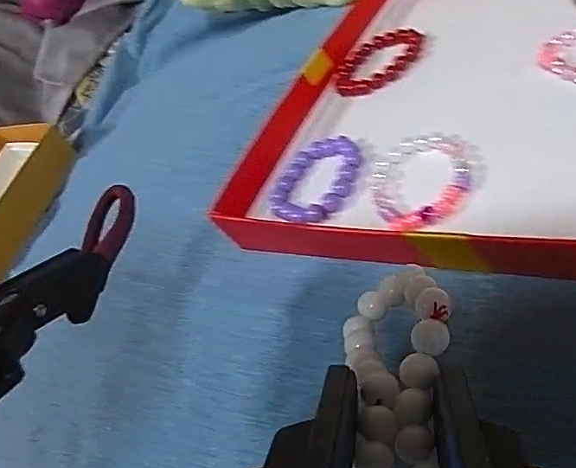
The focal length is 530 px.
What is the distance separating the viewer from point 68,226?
0.48 m

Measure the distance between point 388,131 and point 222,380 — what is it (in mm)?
154

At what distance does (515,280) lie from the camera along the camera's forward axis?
183 mm

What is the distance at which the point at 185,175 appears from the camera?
39.6cm

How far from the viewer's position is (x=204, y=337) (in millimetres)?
268

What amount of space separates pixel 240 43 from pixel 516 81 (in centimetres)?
34.6

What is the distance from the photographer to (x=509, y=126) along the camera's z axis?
22.8cm

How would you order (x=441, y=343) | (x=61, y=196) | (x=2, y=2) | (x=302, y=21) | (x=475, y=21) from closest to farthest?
(x=441, y=343) → (x=475, y=21) → (x=302, y=21) → (x=61, y=196) → (x=2, y=2)

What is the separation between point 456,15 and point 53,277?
0.943 feet

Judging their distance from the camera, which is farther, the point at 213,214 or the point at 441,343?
the point at 213,214

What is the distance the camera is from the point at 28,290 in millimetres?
192

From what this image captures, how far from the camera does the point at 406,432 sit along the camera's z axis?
0.11m

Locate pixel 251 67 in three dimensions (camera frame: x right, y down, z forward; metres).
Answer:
(-0.037, -0.150, 0.464)

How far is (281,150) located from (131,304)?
0.443 ft

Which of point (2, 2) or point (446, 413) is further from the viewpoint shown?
point (2, 2)

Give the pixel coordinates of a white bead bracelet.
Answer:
[393, 325]

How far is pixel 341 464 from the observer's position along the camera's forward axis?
8.4 centimetres

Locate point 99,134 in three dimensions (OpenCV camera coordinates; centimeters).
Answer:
(-23.2, -11.9, 61.1)
